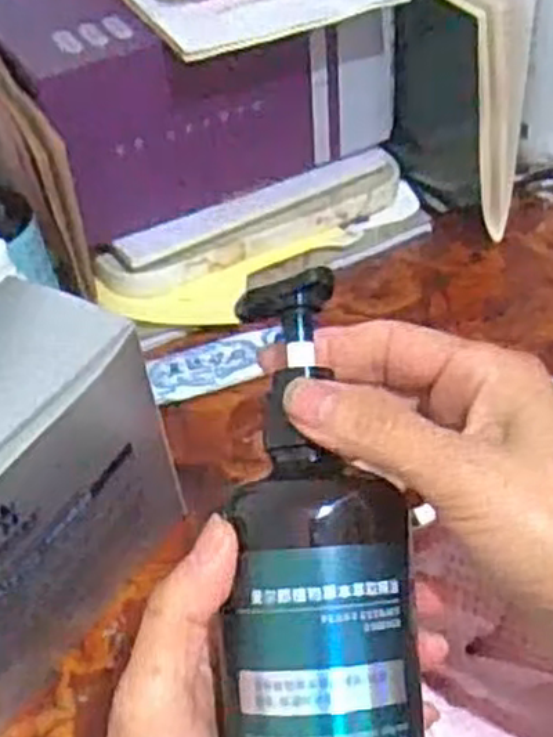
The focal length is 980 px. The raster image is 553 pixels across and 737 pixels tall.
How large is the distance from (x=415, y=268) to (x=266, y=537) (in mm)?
345

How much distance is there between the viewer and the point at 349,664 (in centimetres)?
27.8

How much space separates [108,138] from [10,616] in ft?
0.861

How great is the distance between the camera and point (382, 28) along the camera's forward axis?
58.0 centimetres

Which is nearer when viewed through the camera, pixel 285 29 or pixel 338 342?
pixel 338 342

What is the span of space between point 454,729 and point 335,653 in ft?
0.310

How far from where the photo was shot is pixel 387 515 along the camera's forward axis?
0.287 meters

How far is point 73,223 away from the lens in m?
0.524

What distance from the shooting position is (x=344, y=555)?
0.282 meters

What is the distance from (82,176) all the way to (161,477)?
0.589 ft

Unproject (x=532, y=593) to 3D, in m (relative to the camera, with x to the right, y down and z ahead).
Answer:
(0.070, 0.061, 0.258)

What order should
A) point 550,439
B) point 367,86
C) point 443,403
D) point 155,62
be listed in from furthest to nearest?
point 367,86 > point 155,62 > point 443,403 > point 550,439

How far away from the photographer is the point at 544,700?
35.6 centimetres

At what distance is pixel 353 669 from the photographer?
278 millimetres

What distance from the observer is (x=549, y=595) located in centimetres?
25.6

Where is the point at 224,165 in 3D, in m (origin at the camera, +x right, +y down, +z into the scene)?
(-0.028, -0.113, 0.576)

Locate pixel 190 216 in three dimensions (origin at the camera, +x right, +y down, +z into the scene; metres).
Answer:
(-0.048, -0.084, 0.578)

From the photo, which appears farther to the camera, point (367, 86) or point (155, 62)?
point (367, 86)

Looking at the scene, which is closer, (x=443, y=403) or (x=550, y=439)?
(x=550, y=439)

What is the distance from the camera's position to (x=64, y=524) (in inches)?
15.05

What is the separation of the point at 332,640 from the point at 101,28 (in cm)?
36.6

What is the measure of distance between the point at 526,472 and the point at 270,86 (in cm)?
36.0

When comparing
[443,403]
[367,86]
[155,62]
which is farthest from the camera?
[367,86]
